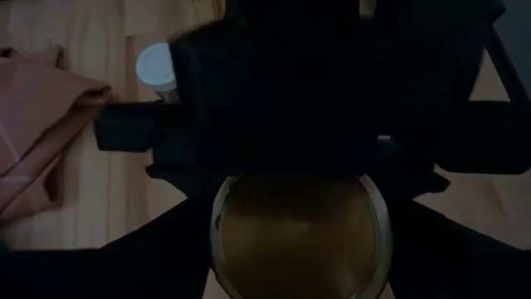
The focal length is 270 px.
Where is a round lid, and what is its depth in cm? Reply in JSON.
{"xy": [155, 74], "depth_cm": 24.1}
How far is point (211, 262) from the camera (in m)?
0.085
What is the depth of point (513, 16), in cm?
34.8
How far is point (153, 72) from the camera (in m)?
0.242
